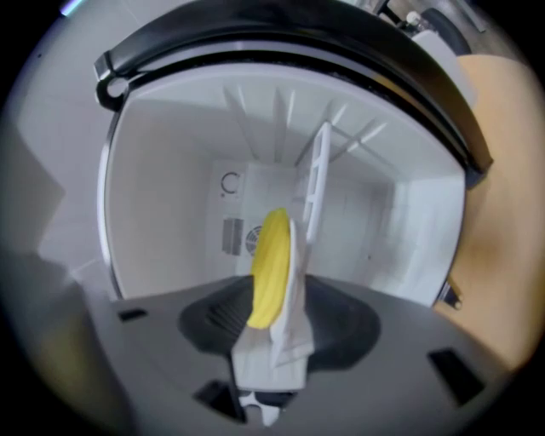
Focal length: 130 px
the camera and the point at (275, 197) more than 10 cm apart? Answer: Yes.
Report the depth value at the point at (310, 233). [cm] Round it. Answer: 11 cm.
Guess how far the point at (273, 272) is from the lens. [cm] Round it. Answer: 13 cm.
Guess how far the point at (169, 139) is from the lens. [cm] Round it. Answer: 12 cm.
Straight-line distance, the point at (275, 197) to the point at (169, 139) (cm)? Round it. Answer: 21 cm.
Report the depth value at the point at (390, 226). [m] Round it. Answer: 0.20 m.
